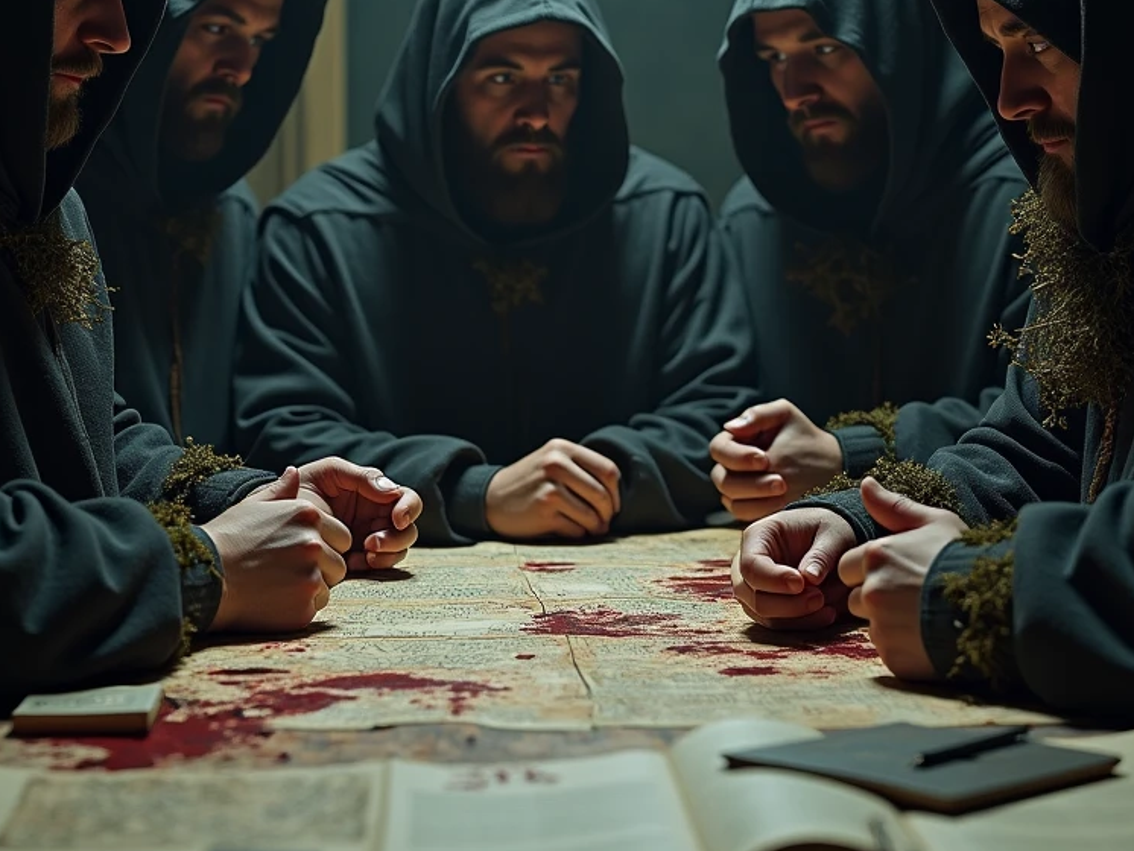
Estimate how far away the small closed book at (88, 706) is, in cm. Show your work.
Opposite edges: (11, 719), (161, 708)
Actual size parallel to the image plane ≈ 16.6 cm
Size in pixels = √((161 − 11)² + (719 − 708)²) = 150 px
Focal length ≈ 1720 px
Distance from the camera = focal length × actual size / size in pixels = 1720 × 16.6 / 150 = 190.3 cm
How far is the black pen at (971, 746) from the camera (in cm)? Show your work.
Opposite edges: (916, 755), (1028, 730)
Actual size parallel to the image plane ≈ 11.8 cm
Size in pixels = √((1028 − 916)² + (755 − 730)²) = 115 px
Distance from the camera = focal length × actual size / size in pixels = 1720 × 11.8 / 115 = 176.5 cm
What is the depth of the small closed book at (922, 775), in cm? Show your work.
Opposite edges: (726, 758), (1114, 770)
Actual size parallel to the image plane ≈ 38.0 cm
Size in pixels = √((1114 − 726)² + (770 − 758)²) = 388 px
Distance from the camera = focal length × actual size / size in pixels = 1720 × 38.0 / 388 = 168.5 cm
